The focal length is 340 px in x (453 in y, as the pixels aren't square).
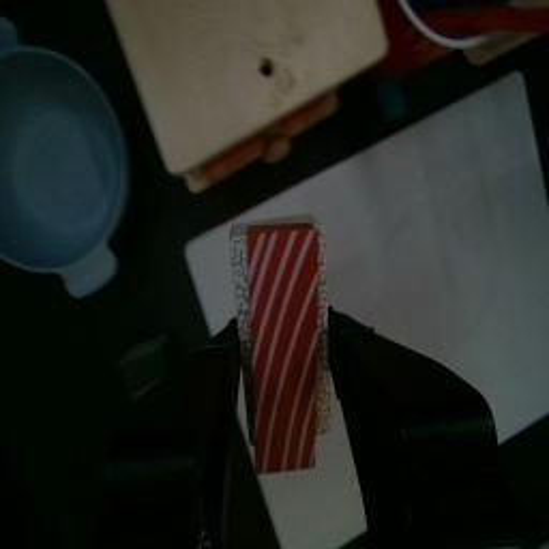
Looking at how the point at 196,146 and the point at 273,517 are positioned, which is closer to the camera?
the point at 196,146

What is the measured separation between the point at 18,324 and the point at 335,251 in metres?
0.296

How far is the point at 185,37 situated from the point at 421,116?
0.763 ft

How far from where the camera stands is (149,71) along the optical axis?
194 mm

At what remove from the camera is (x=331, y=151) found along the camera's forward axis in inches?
12.43

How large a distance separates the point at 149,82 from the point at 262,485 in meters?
0.290

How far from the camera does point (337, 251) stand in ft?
1.067

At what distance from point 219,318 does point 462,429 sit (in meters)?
0.263

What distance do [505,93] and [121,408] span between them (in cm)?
43.8

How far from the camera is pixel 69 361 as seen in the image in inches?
12.10

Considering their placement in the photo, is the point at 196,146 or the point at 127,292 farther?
the point at 127,292

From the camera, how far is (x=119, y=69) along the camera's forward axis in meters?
0.290

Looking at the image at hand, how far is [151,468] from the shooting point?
0.070 metres

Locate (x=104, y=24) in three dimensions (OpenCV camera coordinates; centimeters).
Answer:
(-14.8, -16.3, 28.7)

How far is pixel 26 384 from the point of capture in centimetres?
30.5

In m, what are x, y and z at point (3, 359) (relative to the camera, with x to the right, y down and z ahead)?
(-0.247, 0.056, 0.302)

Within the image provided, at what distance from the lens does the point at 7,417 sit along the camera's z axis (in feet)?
0.929

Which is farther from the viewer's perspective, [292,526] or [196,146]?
[292,526]

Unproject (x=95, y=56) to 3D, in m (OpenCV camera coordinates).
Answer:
(-0.156, -0.143, 0.288)

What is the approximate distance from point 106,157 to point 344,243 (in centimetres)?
22.0

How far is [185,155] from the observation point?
0.199 metres
